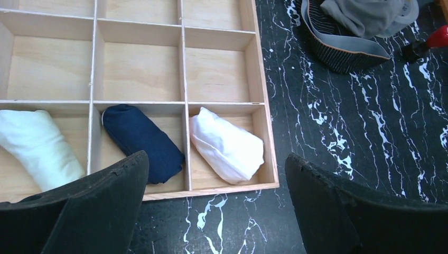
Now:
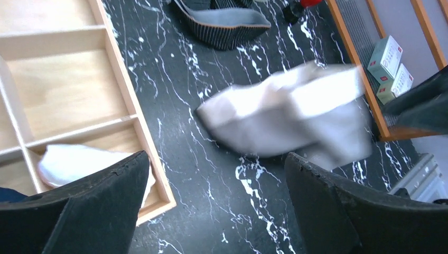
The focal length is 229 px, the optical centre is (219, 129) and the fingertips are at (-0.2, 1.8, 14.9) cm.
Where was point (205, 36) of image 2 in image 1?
[325, 56]
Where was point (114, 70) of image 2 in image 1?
[247, 68]
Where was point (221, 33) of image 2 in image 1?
[341, 56]
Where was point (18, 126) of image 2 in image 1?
[186, 88]
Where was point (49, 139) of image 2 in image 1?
[203, 103]
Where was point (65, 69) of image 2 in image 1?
[215, 60]
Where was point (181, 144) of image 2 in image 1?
[285, 142]
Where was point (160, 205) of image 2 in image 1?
[264, 183]
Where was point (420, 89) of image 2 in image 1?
out of view
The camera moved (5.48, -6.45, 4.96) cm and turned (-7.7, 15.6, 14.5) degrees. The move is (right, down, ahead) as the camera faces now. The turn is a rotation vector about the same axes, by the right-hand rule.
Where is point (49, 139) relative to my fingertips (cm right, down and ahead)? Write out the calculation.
In image 1: (203, 103)
Lens distortion: small
With the camera's turn undone = (203, 103) rotated by (7.7, -15.6, -14.5) degrees = (126, 82)
Shift in x = 126 - 49 = 77 px
Pixels from centre = 126 - 219 = -93 px
Depth = (focal length × move right - pixels from centre × move ahead) / shift = (229 × 5.48 - (-93) × 4.96) / 77 = (1254.92 - (-461.28)) / 77 = 1716.2 / 77 = 22.3 cm
Right of the camera ≈ -16.9 cm
Down from the camera ≈ 1.1 cm
Offset = (right, down, depth) - fingertips = (-16.9, 1.1, 22.3) - (-0.2, 1.8, 14.9) = (-16.7, -0.7, 7.4) cm
Between the fingers? no
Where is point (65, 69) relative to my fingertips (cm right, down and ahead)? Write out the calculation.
In image 1: (215, 60)
Lens distortion: small
With the camera's turn undone = (215, 60) rotated by (7.7, -15.6, -14.5) degrees = (126, 32)
Shift in x = 126 - 65 = 61 px
Pixels from centre = 126 - 219 = -93 px
Depth = (focal length × move right - pixels from centre × move ahead) / shift = (229 × 5.48 - (-93) × 4.96) / 61 = (1254.92 - (-461.28)) / 61 = 1716.2 / 61 = 28.1 cm
Right of the camera ≈ -19.2 cm
Down from the camera ≈ -7.4 cm
Offset = (right, down, depth) - fingertips = (-19.2, -7.4, 28.1) - (-0.2, 1.8, 14.9) = (-19.0, -9.2, 13.2) cm
Between the fingers? no
